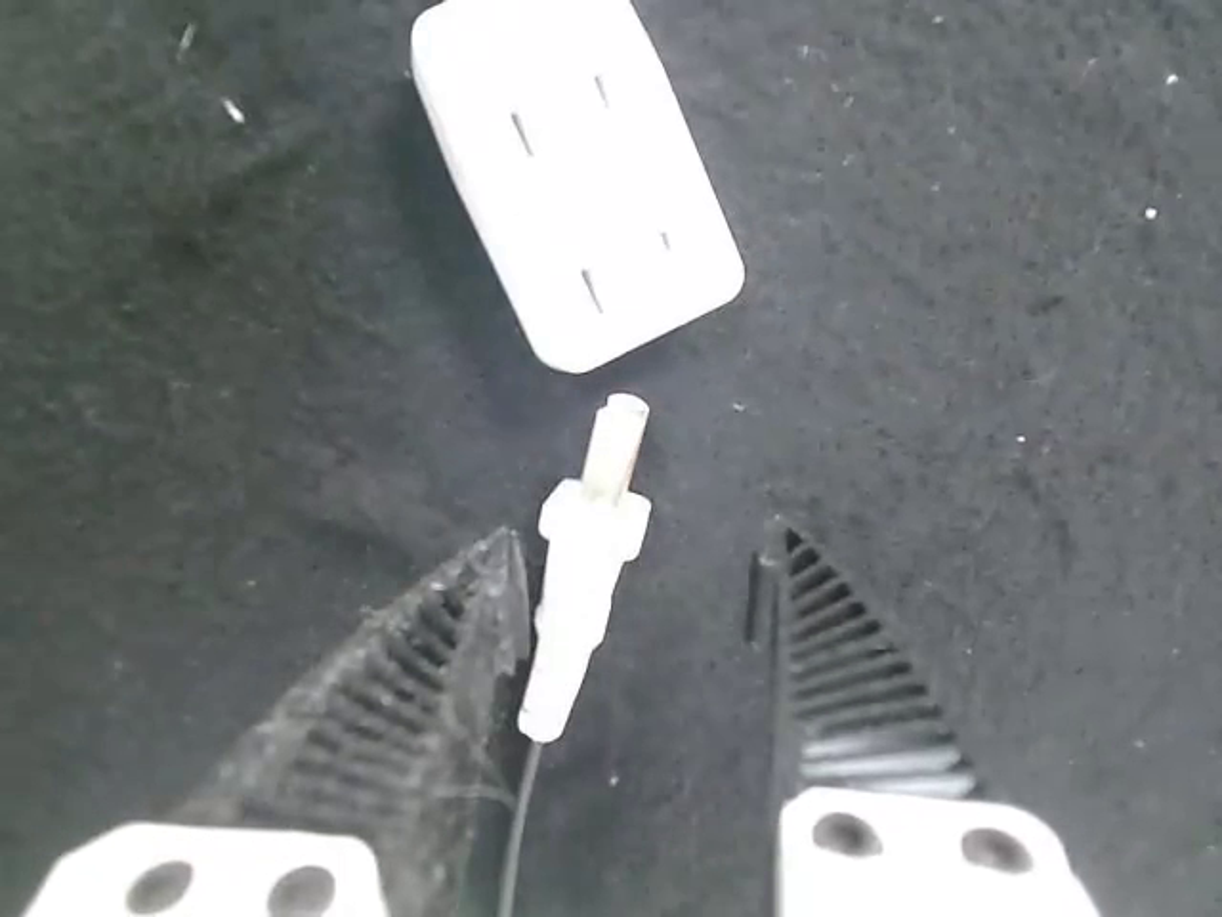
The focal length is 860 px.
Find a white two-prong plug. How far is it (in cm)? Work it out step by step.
Position in the image: (558, 123)
Edge pixels: (466, 206), (683, 116)
Size in the image = sqrt((683 - 466)^2 + (206 - 116)^2) = 235 px
Physical size: about 3.1 cm
Distance = focal length * physical size / size in the image = 860 * 3.1 / 235 = 11.3 cm
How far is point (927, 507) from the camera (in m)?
0.15
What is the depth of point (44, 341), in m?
0.12
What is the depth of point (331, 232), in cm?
12.4
